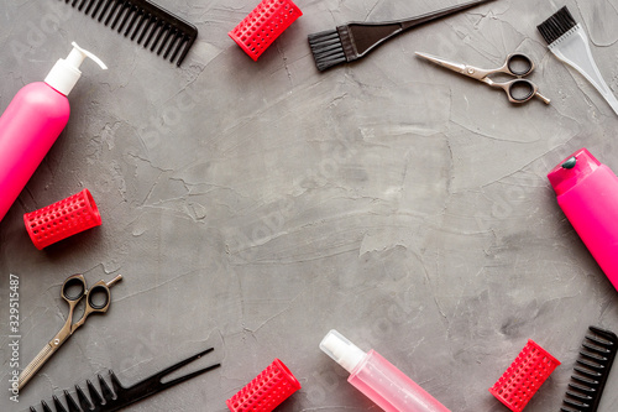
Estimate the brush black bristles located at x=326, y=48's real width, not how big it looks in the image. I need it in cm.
It's about 4 cm across.
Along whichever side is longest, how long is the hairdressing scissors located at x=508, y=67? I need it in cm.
About 17 cm, I think.
